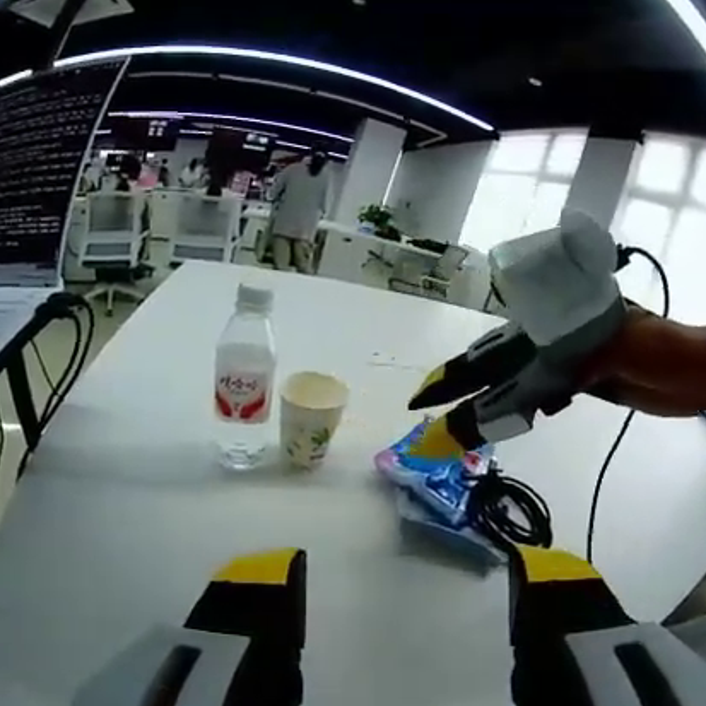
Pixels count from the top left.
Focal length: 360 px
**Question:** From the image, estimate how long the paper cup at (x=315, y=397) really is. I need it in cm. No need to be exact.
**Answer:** approx. 9cm

